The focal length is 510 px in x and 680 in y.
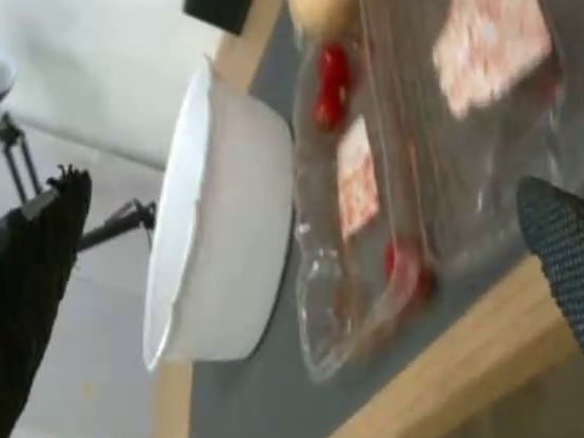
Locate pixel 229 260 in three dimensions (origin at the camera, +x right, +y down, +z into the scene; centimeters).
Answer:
(-5.2, 2.5, 42.4)

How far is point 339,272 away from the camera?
0.352 metres

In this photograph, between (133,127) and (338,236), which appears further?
(133,127)

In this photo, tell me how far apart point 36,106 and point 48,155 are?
0.323 ft

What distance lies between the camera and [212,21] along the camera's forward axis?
0.835 meters

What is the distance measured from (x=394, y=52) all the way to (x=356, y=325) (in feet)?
0.442

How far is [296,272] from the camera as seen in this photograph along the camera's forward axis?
434 mm

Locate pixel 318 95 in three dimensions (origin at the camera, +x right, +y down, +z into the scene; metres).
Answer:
(0.020, -0.073, 0.401)

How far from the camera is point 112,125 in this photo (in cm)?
111.1

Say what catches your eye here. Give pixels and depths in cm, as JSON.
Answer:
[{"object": "tray", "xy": [441, 104], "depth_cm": 28.5}]

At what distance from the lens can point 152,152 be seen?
1166mm

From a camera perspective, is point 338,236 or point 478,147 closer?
point 478,147

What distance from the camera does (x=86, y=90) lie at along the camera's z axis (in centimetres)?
104.5

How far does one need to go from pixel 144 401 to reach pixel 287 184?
0.988 m

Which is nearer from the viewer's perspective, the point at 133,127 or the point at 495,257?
the point at 495,257

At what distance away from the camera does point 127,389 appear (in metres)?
1.316

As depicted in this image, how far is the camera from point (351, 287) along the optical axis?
335mm

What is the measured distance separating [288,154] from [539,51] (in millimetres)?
271
